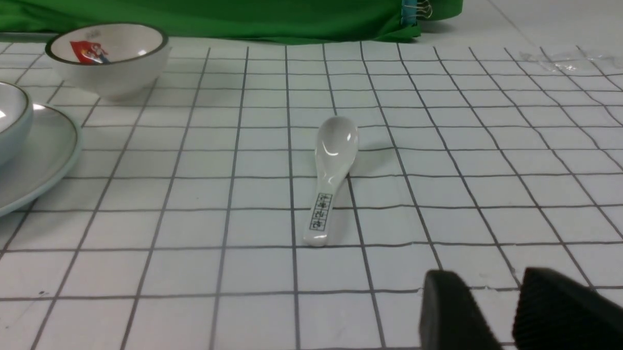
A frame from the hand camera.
Which sits closer to the camera, the black-rimmed bowl seen at (114, 72) or the point at (603, 21), in this frame? Reply in plain English.

That's the black-rimmed bowl seen at (114, 72).

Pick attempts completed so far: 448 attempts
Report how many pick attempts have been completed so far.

448 pick attempts have been completed so far.

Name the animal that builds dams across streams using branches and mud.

Beaver

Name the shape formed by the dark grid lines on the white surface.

Rectangles

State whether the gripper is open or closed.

Open

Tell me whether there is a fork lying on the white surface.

No

Please tell me whether the printed spoon seen at (333, 152) or the point at (588, 85) is farther from the camera. Reply in plain English.

Looks like the point at (588, 85).

